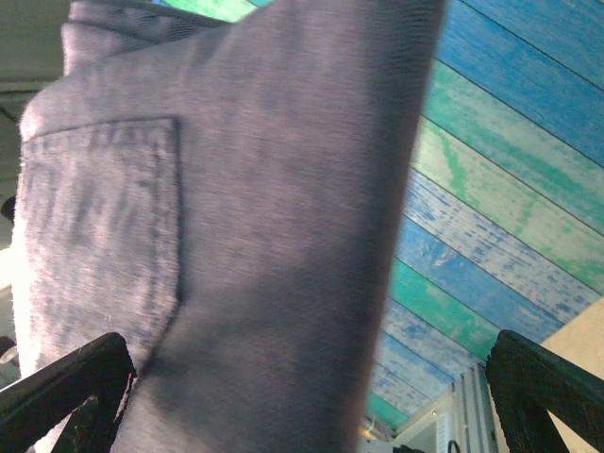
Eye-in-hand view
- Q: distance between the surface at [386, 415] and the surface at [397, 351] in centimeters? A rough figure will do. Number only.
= 20
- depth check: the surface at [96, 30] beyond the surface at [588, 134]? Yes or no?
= no
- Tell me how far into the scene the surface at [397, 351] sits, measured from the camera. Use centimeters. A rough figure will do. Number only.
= 81
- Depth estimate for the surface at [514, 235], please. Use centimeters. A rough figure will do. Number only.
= 64
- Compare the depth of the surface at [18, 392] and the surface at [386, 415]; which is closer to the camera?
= surface at [18, 392]
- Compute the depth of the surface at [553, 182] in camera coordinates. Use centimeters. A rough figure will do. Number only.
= 59
